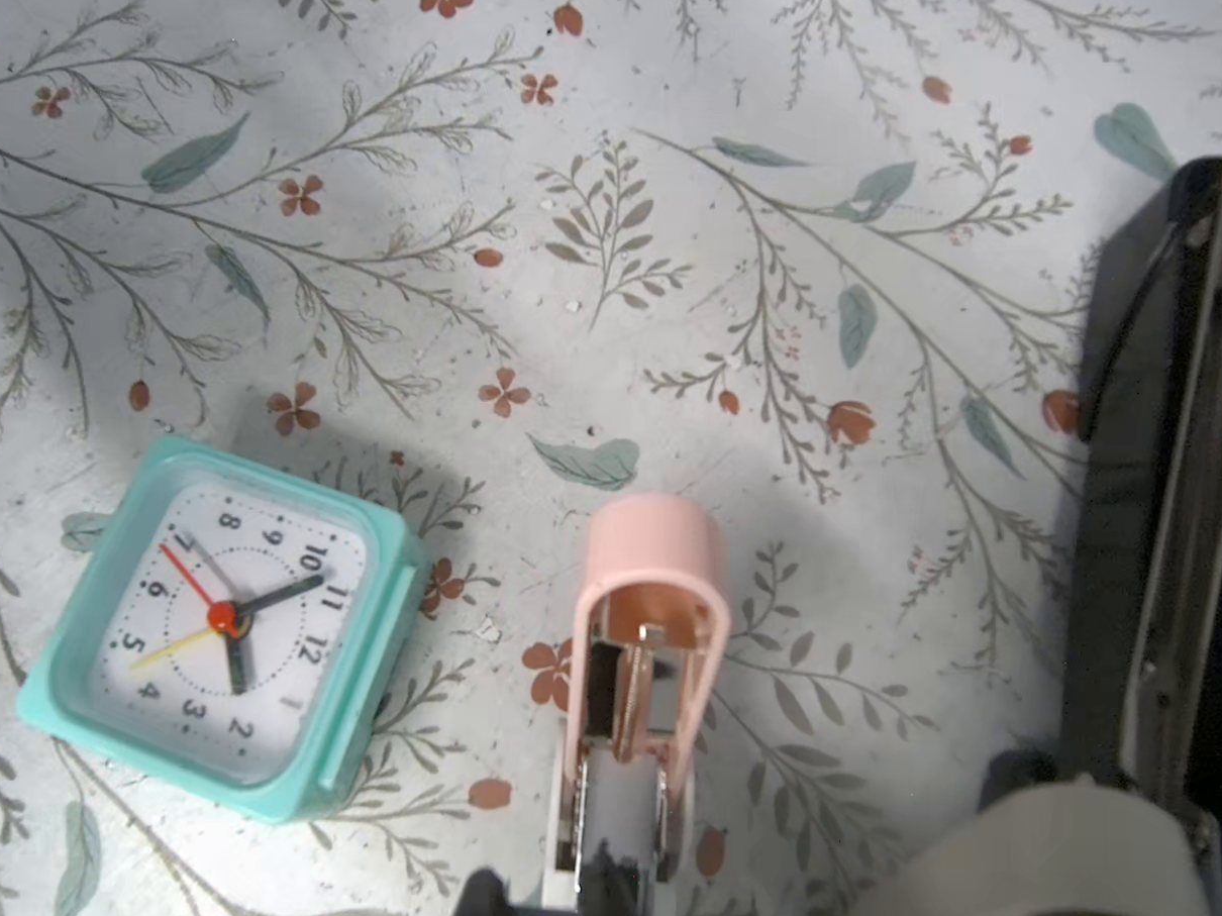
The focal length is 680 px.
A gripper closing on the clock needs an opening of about 6.5cm.
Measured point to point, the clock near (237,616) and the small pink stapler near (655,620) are 8.6cm apart.
